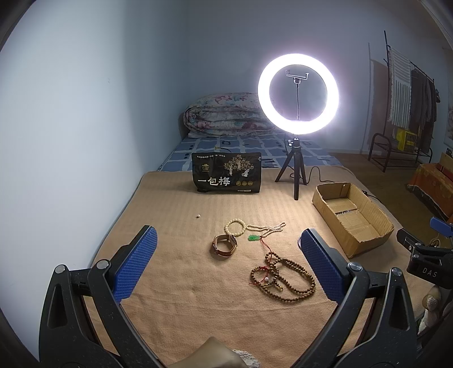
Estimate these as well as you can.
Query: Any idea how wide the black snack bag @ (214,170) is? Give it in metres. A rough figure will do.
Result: 0.13
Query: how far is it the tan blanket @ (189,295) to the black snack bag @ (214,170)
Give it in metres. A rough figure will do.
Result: 0.40
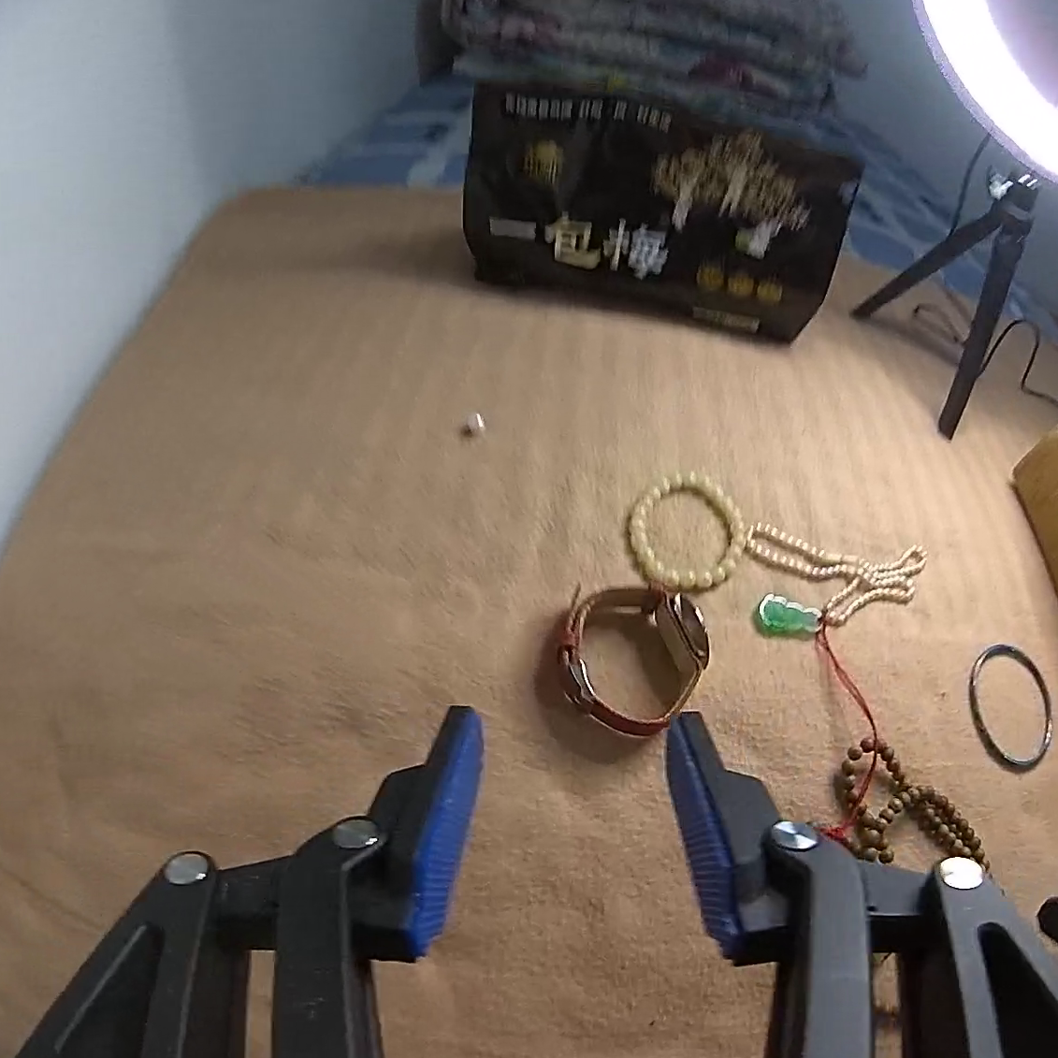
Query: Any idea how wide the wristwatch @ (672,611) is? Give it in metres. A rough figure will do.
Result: 0.06
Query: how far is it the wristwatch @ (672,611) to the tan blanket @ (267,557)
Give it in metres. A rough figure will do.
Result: 0.18
